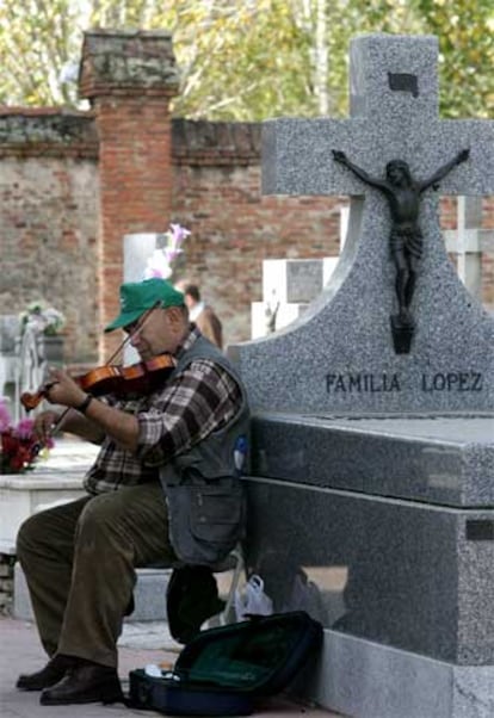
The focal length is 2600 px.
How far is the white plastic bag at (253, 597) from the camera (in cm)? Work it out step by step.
Edge pixels: (253, 574), (253, 616)
Physical size: about 15.5 cm
Apparent size = 616 - 574 = 42 px
Depth = focal length * physical size / apparent size = 2600 * 15.5 / 42 = 959.5 cm
